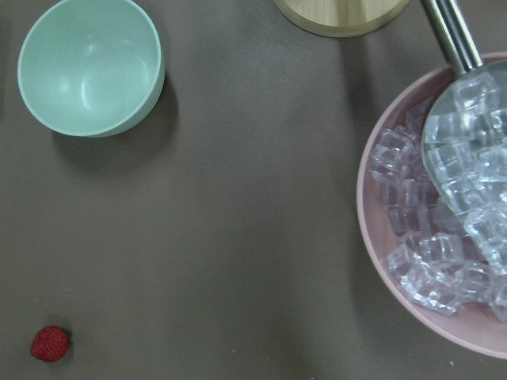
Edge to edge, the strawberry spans thirty-one millimetres.
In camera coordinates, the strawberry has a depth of three hundred thirty-one millimetres.
